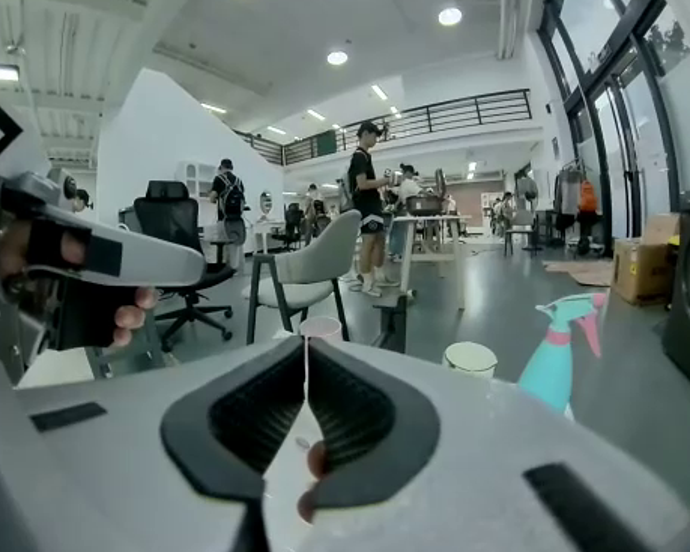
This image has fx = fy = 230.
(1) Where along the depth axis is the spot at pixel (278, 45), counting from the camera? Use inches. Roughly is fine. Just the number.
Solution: 152
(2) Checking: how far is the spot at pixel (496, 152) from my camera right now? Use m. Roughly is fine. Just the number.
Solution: 4.79
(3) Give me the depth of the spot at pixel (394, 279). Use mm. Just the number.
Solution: 2793
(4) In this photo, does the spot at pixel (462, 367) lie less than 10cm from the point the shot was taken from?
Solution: no
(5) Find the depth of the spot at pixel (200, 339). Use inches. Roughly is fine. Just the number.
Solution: 54
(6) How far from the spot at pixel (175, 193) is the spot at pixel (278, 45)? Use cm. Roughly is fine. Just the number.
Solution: 586
